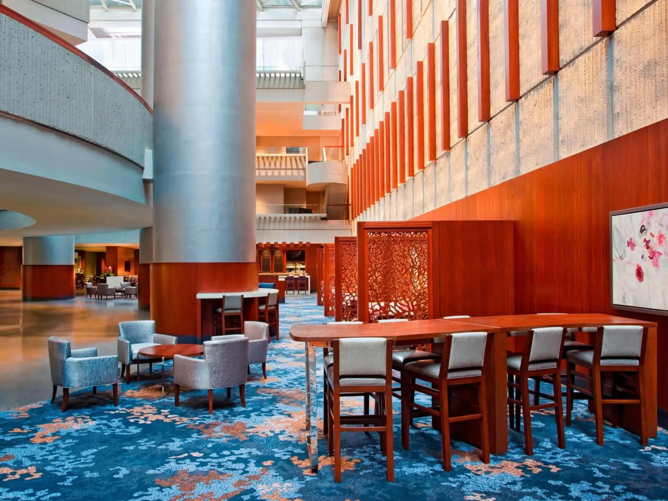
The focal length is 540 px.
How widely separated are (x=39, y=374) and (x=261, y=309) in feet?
13.2

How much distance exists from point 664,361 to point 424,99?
8049 mm

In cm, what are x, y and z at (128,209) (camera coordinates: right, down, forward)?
(-397, -78, 1029)

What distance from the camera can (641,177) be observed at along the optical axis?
500 cm

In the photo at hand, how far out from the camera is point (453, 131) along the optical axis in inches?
391

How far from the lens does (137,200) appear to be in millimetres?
9375

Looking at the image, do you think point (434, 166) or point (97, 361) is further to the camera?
point (434, 166)

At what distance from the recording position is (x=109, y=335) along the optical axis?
11.4m

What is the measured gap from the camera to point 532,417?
5.19 m

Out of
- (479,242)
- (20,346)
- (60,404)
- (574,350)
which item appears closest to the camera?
(574,350)

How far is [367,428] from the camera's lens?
12.5 feet

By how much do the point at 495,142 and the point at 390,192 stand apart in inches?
280

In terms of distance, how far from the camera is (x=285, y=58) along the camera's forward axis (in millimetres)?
27978

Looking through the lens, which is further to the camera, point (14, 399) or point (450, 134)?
point (450, 134)

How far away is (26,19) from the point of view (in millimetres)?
5852

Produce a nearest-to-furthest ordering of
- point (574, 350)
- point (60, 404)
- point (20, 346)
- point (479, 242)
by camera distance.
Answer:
1. point (574, 350)
2. point (60, 404)
3. point (479, 242)
4. point (20, 346)

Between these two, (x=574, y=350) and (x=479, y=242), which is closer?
(x=574, y=350)

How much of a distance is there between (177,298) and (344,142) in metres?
16.3

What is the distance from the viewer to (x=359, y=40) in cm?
2064

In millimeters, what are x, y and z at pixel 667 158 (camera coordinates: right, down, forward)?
(2881, -791, 4656)

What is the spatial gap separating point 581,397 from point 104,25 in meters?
30.8

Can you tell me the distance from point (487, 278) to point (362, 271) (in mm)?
1724

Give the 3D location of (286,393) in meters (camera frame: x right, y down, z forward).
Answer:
(-0.56, 1.68, 6.29)
